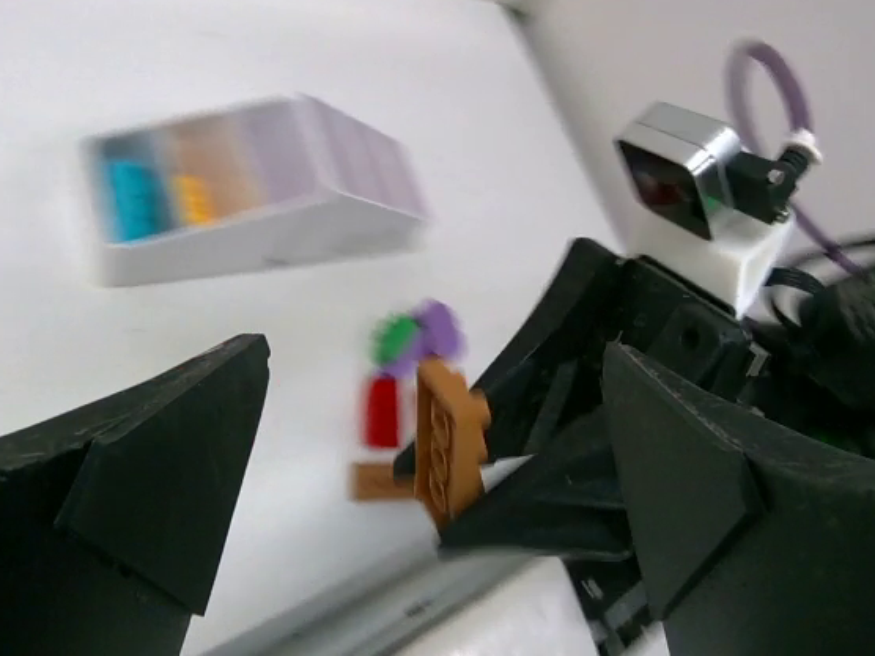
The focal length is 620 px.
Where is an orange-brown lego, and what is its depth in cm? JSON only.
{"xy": [454, 416], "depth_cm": 21.7}
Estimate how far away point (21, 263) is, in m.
0.455
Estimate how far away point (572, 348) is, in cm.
26.2
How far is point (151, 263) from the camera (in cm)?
47.3
